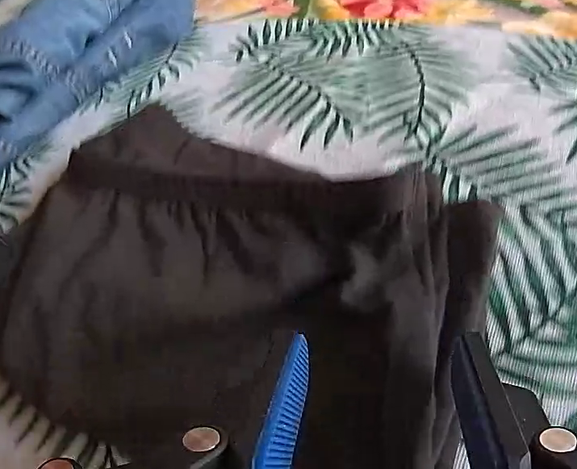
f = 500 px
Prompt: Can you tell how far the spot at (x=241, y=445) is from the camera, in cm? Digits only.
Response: 8.1

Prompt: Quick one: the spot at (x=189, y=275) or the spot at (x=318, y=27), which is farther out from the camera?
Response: spot at (x=318, y=27)

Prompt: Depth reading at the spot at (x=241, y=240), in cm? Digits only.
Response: 20.7

